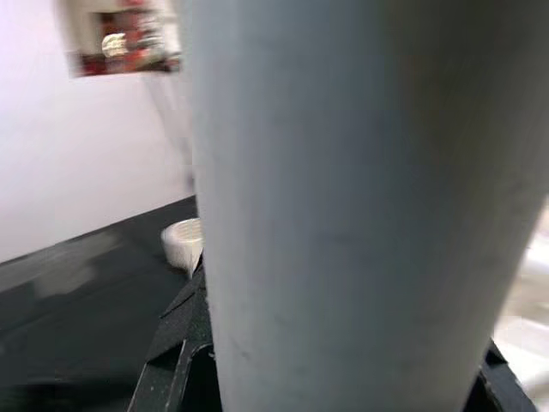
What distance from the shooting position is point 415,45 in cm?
3.8

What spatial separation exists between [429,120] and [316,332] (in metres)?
0.04

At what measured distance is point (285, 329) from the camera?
0.06m

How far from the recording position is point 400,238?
0.153 feet

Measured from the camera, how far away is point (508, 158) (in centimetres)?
4.5

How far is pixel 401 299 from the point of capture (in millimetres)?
51

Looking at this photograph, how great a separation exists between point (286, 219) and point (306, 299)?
0.01m

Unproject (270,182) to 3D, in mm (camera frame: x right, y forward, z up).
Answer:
(-1, 47, 3)

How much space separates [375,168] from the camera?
0.04 meters

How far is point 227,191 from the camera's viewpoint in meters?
0.05

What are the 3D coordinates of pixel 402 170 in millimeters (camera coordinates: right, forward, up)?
(16, 43, 4)

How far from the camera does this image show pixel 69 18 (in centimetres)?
84.1

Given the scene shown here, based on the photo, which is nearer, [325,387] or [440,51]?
[440,51]

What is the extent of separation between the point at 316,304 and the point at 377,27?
0.04 meters

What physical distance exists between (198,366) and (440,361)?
4.2 cm

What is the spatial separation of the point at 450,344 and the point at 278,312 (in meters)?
0.03

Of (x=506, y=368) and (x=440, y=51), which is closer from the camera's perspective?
(x=440, y=51)

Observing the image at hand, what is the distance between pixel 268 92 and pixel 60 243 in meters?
0.55

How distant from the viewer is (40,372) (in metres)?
0.29

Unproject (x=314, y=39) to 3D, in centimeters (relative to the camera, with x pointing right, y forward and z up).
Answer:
(0.4, 3.9, 1.8)
